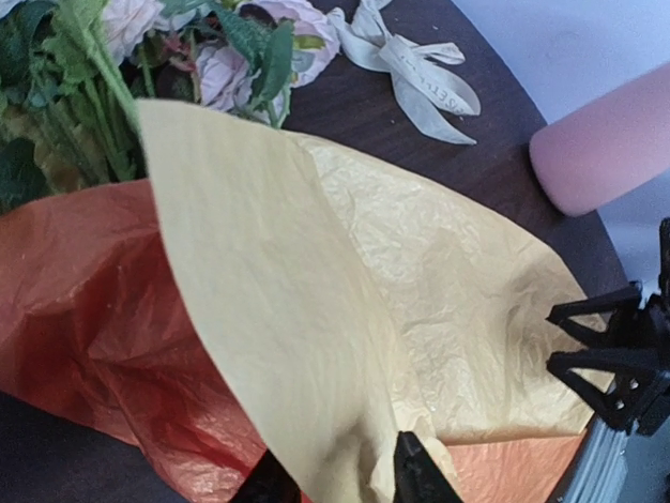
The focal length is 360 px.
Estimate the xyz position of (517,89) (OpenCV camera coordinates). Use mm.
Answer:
(281, -254, 472)

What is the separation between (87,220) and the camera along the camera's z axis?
0.109 metres

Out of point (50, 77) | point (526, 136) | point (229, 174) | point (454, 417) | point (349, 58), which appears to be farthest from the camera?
point (526, 136)

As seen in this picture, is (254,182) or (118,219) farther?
(118,219)

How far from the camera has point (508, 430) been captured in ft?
0.761

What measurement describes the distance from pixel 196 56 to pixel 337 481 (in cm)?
18.8

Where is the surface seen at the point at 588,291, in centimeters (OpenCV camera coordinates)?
(32.6, 5.0, 38.3)

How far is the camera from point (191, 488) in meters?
0.115

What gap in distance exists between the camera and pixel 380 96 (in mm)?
300

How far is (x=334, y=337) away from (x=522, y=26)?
65.7cm

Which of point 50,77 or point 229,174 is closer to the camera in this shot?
point 229,174

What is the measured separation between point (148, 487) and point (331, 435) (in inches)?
5.04

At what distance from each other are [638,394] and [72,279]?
300mm

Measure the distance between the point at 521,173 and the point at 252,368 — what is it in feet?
1.340

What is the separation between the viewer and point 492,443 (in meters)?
0.212

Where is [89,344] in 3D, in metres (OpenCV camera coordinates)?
(-0.091, 0.033, 0.109)

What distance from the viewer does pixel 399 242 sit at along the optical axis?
0.238 meters

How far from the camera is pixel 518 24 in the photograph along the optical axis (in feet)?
1.596

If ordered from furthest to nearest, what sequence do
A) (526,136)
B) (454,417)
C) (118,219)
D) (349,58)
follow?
(526,136) → (349,58) → (454,417) → (118,219)

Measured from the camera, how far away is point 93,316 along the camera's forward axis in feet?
0.348

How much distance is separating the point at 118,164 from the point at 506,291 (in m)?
0.285

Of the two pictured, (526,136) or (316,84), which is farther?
(526,136)

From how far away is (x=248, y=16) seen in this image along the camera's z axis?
0.189m
